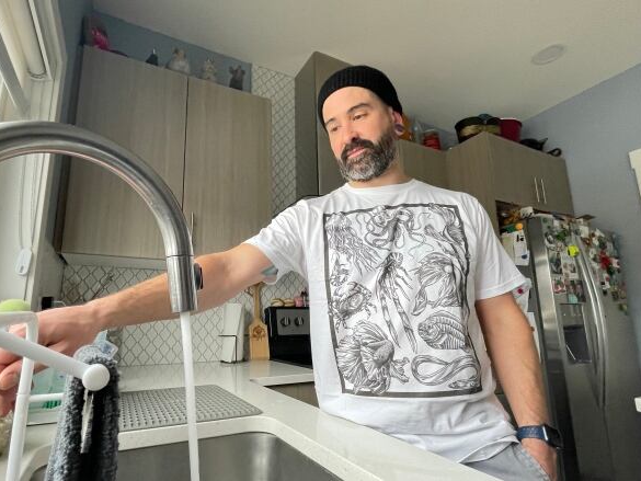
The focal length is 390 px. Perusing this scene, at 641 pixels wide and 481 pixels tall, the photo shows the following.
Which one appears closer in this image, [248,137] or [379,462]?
[379,462]

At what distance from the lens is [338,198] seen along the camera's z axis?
1056mm

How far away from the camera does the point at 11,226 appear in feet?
3.45

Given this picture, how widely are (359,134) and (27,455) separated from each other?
3.28 feet

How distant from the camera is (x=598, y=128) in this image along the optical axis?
9.02 ft

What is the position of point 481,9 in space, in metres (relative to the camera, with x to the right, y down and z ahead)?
(0.80, -1.16, 2.04)

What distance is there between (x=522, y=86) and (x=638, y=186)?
931 mm

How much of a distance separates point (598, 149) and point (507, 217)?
0.90 metres

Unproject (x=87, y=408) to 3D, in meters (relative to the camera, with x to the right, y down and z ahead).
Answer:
(-0.18, 0.13, 0.28)

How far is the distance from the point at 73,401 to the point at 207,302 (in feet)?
1.80

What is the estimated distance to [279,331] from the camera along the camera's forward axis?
6.20 feet

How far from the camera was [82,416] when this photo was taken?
27 cm

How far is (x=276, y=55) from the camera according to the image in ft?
7.52

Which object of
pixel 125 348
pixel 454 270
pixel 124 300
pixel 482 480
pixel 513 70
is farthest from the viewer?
pixel 513 70

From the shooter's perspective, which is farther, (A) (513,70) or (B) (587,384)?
(A) (513,70)

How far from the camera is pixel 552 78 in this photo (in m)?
2.67

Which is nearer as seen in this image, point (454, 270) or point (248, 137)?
point (454, 270)

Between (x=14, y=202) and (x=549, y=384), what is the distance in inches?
91.0

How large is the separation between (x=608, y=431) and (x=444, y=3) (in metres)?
2.24

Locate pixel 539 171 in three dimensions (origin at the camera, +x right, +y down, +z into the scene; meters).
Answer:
(1.43, -0.46, 2.72)

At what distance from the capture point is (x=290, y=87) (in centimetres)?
250

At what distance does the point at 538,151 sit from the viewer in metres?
2.77

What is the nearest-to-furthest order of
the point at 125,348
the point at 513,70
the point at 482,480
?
the point at 482,480
the point at 125,348
the point at 513,70
